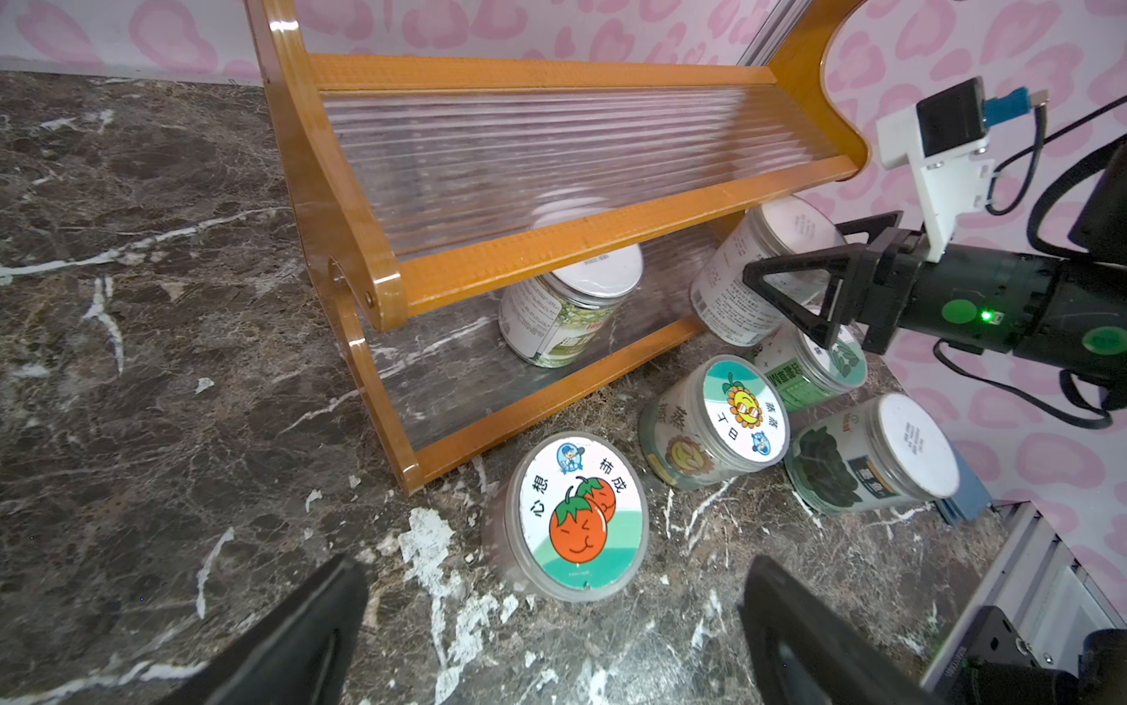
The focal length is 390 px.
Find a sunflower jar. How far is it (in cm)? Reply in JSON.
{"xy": [714, 429], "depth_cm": 28.0}
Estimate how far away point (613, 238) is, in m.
0.216
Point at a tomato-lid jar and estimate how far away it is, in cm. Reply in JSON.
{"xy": [569, 515], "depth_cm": 21.6}
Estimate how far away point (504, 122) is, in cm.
23.6
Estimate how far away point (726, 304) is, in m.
0.343
